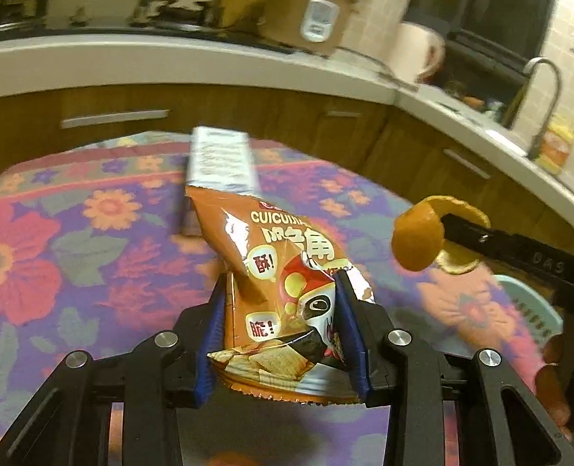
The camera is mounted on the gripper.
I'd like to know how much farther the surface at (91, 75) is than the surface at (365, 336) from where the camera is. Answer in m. 0.175 m
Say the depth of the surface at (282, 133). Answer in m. 0.569 m
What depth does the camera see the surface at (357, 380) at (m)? 0.074 m
